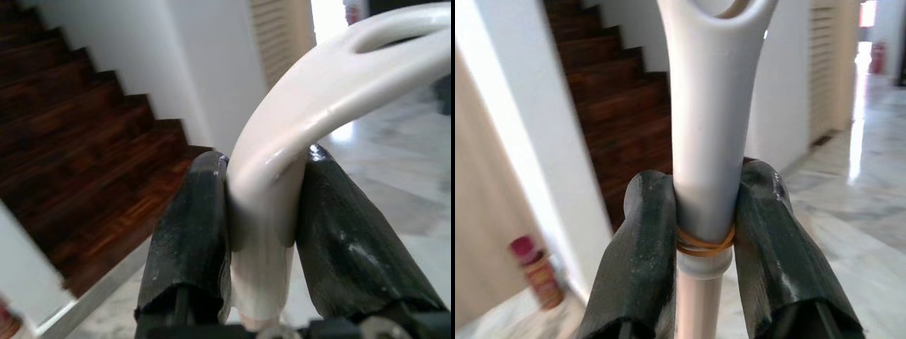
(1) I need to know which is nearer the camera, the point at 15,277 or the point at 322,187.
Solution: The point at 322,187
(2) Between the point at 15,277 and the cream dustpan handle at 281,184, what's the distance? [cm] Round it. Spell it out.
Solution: One hundred seven centimetres
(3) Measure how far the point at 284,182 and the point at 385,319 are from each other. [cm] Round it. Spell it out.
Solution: Six centimetres
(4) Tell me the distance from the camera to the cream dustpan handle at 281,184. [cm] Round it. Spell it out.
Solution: Six centimetres
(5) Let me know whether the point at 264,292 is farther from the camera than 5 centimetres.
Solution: Yes
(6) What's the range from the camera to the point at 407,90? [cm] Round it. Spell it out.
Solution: Eight centimetres
